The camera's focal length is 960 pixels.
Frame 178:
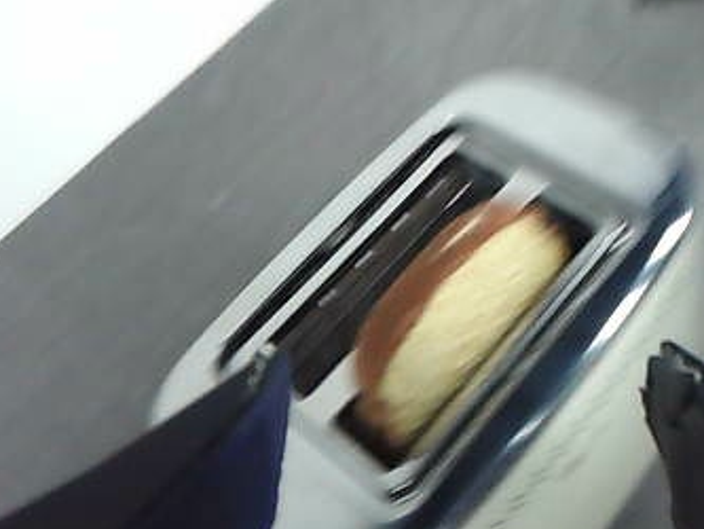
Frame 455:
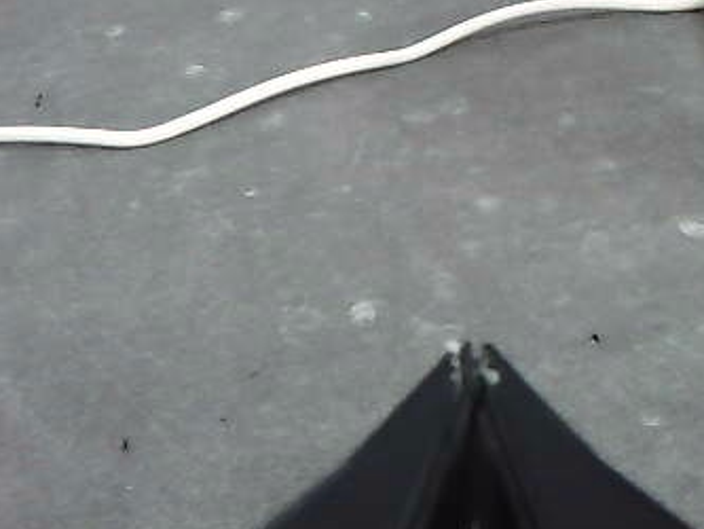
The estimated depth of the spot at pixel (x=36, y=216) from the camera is 41 centimetres.
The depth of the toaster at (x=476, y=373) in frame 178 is 40 centimetres.
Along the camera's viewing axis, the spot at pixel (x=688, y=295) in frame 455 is 31 centimetres out.
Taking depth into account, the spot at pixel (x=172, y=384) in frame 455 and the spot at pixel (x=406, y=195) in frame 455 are 12 centimetres apart.
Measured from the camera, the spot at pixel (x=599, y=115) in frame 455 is 42 centimetres away.
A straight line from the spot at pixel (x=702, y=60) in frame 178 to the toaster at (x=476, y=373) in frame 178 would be 41 centimetres long.
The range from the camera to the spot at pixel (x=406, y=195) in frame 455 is 39 centimetres.
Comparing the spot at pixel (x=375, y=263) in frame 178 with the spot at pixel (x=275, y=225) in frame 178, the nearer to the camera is the spot at pixel (x=375, y=263) in frame 178.
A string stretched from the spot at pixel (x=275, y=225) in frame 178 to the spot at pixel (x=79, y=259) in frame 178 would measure 16 centimetres.
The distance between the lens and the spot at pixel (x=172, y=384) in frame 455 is 32 centimetres.
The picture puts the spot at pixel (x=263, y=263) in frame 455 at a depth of 36 centimetres.
